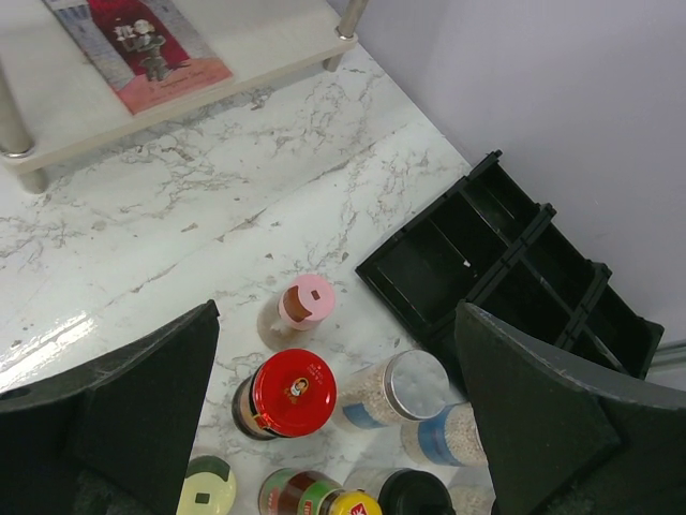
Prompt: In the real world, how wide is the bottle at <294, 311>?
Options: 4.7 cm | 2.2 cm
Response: 4.7 cm

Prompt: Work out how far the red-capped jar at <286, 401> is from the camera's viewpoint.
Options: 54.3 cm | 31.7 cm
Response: 31.7 cm

